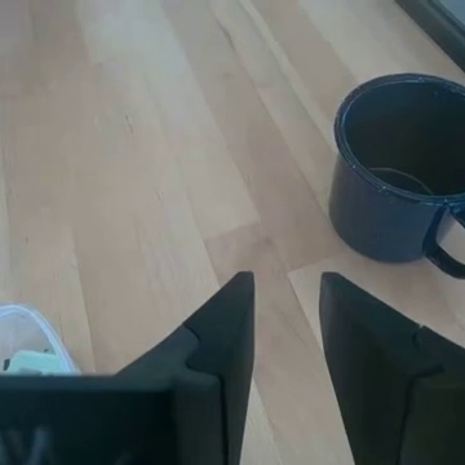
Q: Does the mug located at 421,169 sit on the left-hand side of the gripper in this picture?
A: nope
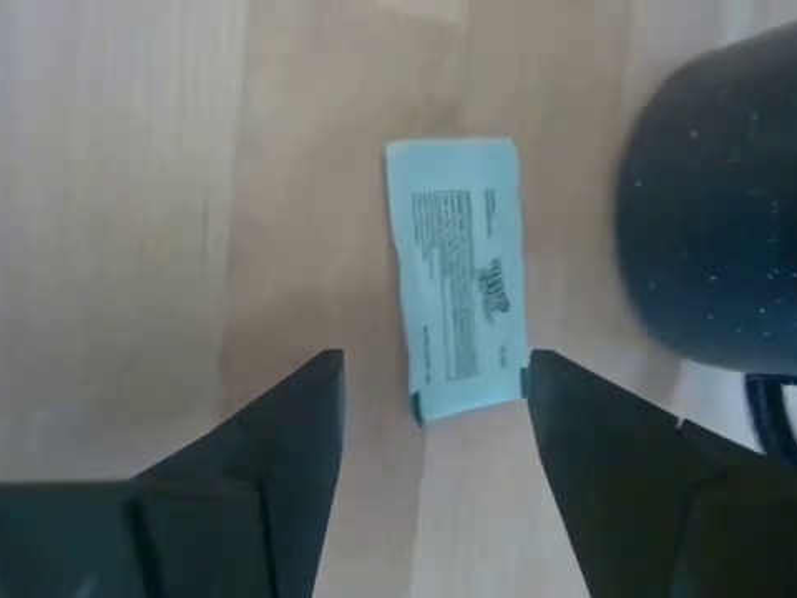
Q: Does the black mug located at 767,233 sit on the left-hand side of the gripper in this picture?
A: nope
